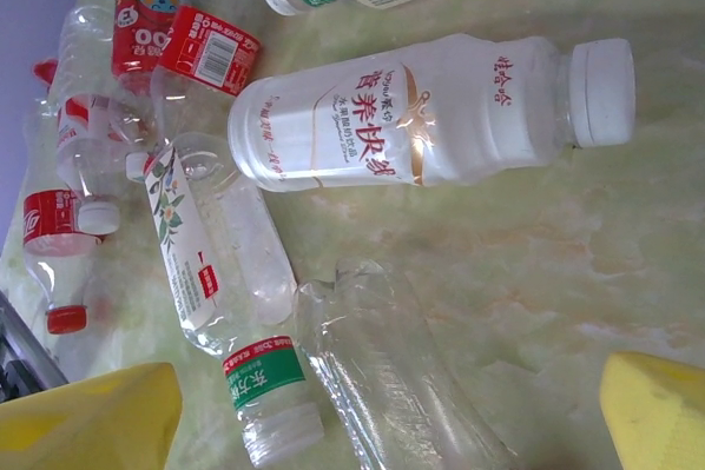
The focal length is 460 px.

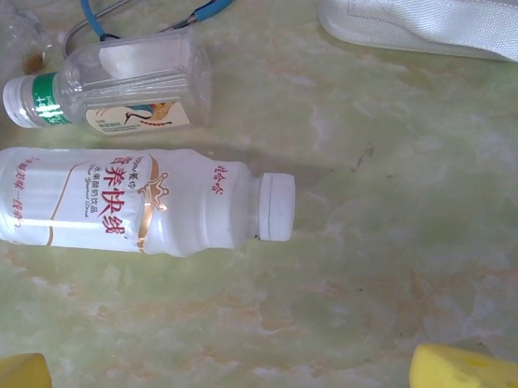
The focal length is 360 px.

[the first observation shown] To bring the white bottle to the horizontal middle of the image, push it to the left.
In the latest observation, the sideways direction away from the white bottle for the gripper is right.
